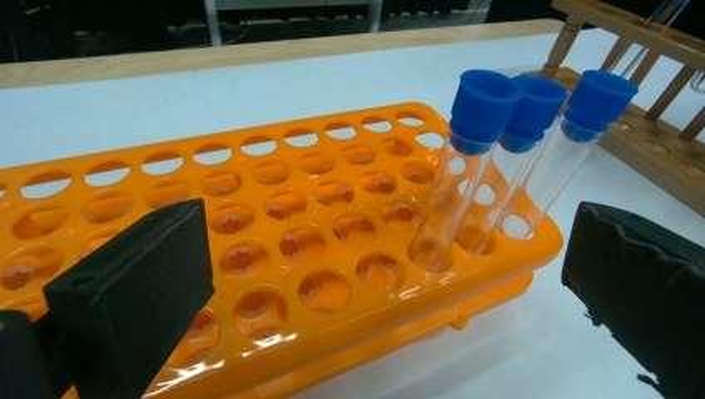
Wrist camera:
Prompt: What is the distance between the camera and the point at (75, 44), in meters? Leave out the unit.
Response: 1.611

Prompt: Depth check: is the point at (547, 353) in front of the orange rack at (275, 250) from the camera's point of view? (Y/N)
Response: N

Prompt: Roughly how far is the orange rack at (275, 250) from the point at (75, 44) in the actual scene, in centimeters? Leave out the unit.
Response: 204.3

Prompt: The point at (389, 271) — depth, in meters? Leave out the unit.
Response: 0.139

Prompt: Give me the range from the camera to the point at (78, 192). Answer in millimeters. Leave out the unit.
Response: 150

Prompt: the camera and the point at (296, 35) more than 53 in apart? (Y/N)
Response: Y

